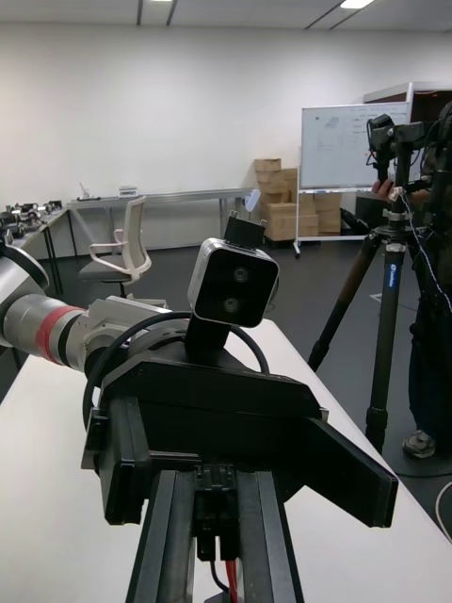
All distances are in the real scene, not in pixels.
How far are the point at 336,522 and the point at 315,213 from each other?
4582 millimetres

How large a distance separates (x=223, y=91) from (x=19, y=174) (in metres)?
2.65

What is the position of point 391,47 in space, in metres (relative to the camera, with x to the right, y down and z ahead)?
(2.266, -3.390, 4.863)

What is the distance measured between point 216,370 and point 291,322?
276.7cm

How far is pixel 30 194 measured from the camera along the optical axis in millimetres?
4363

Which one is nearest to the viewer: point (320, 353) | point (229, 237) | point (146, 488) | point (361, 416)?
point (146, 488)

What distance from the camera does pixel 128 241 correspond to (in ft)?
8.73

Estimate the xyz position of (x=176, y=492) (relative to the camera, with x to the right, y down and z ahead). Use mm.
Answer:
(-11, 49, 94)

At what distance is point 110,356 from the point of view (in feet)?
0.91

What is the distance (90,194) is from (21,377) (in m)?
4.07

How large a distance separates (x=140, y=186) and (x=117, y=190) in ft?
0.97

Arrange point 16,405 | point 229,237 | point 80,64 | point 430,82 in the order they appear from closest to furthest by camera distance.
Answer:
point 229,237
point 16,405
point 80,64
point 430,82

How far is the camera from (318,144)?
13.601ft

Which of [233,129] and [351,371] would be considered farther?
[233,129]

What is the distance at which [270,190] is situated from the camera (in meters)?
4.79

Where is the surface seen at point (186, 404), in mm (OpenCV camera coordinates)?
(-16, 49, 179)

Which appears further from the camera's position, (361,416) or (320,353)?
(361,416)

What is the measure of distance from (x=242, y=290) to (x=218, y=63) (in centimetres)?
513.7

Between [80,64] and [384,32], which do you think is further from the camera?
[384,32]

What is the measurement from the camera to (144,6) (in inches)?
147.24

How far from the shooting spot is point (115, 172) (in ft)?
14.86

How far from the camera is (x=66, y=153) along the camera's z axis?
4.33m

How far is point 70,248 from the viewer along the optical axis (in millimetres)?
4616
